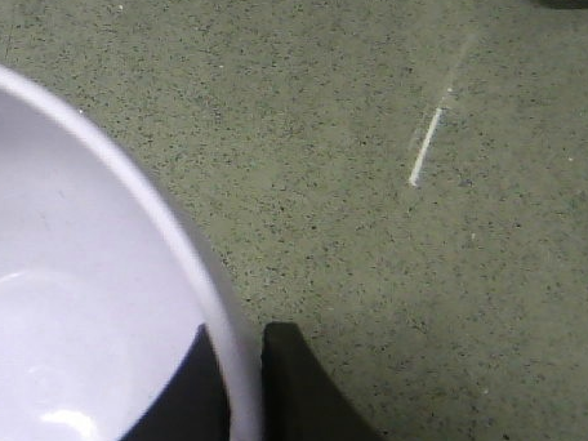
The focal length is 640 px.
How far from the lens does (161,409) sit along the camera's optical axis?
0.085 meters

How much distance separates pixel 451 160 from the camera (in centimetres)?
50.1

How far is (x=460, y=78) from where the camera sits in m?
0.545

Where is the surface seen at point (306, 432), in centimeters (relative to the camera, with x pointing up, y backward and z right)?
(-2.7, -8.2, 0.2)

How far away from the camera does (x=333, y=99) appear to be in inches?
20.54

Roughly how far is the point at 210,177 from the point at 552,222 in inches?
9.84

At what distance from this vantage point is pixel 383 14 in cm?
57.6

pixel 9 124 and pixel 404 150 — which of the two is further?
pixel 404 150

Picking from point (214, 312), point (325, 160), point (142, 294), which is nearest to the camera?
point (214, 312)

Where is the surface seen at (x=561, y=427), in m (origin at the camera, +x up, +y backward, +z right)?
(-0.126, -0.406, 0.162)

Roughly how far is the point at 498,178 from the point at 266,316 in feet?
0.687

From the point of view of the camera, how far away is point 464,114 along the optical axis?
0.526m

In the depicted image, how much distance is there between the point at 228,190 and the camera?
0.467m

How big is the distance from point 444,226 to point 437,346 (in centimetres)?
9.1

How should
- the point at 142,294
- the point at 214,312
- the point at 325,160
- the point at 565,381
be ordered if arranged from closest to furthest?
the point at 214,312, the point at 142,294, the point at 565,381, the point at 325,160

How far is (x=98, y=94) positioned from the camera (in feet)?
1.645

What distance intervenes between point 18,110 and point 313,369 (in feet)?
0.232

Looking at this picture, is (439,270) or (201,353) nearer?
(201,353)

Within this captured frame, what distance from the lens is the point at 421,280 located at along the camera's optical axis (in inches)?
17.63

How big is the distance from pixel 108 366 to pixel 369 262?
1.047 feet

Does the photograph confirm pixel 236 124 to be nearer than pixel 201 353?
No

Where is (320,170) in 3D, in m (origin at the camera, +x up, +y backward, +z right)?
(0.038, -0.486, 0.020)

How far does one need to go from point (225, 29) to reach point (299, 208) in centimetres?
18.9
